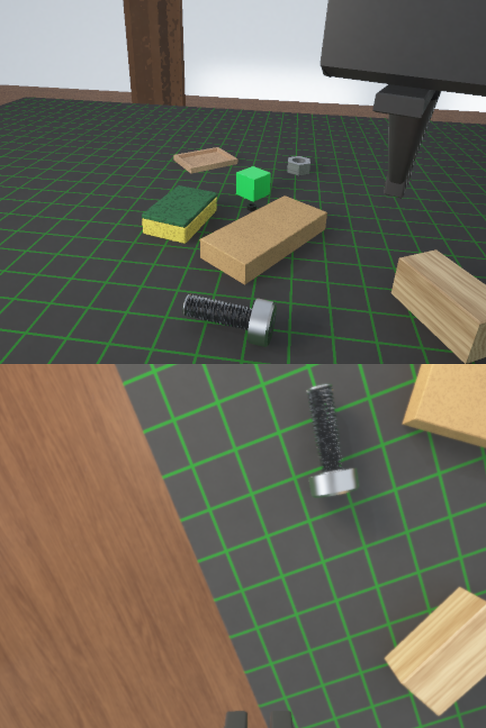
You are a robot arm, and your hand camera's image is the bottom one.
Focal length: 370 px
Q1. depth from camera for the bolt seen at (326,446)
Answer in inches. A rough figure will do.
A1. 11in

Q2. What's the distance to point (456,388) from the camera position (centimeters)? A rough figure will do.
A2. 27cm

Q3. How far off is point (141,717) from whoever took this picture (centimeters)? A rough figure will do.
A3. 130cm

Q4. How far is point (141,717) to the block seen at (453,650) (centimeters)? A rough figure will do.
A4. 127cm

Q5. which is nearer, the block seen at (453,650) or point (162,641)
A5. The block seen at (453,650)

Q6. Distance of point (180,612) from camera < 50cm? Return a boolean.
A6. False

